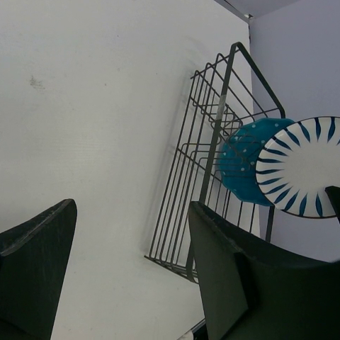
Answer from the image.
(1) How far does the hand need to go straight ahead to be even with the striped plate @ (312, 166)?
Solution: Looks like 21.1 cm.
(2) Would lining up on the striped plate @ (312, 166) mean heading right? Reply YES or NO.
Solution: YES
